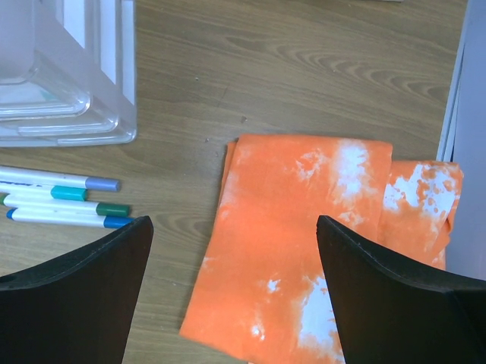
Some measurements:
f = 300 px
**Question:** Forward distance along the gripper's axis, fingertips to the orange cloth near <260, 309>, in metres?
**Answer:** Roughly 0.020 metres

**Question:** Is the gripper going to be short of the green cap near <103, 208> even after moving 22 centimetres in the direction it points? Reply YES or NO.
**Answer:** NO

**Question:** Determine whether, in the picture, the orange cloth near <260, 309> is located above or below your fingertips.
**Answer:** Below

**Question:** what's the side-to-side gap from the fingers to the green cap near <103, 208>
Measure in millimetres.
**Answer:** Left by 138 millimetres

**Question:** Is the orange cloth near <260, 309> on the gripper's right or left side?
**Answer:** Right

